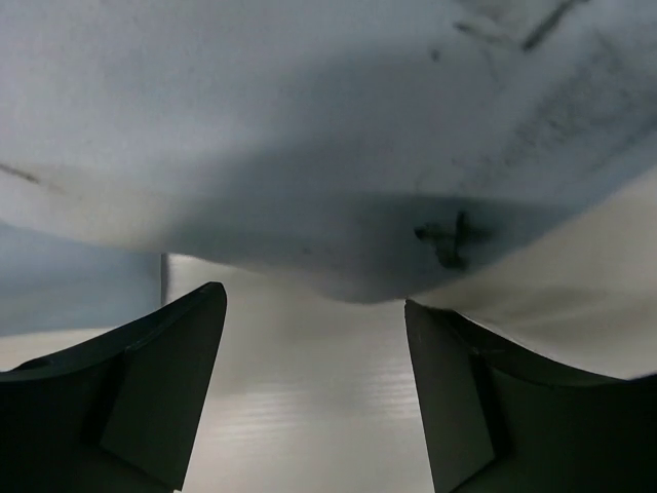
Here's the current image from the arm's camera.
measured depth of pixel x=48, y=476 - 0.063 m.
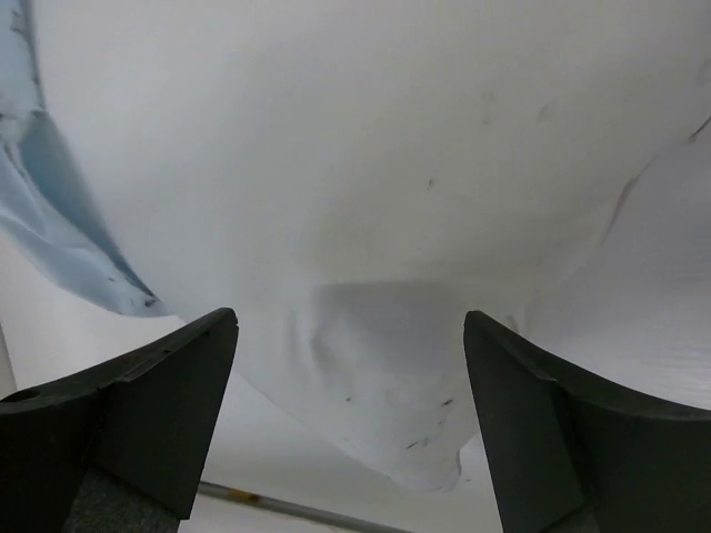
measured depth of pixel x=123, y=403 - 0.081 m.
